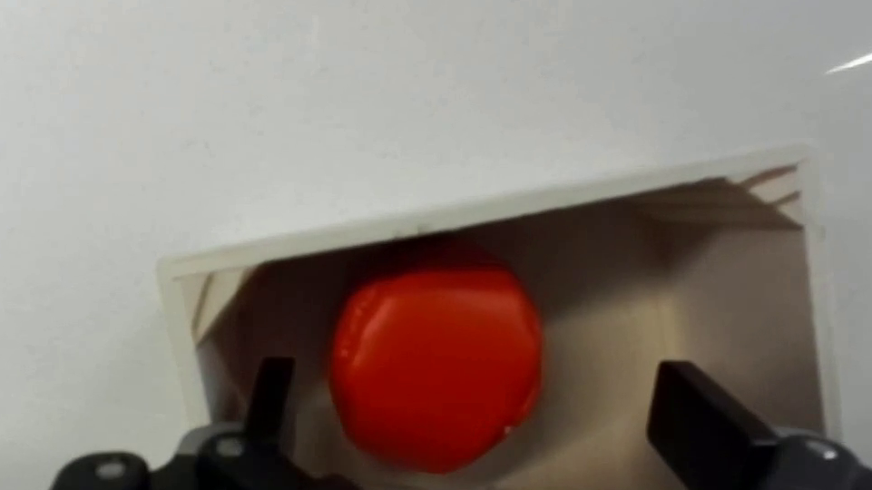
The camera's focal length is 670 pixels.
the orange ball seen at <435, 371> width across (cm): 5.2
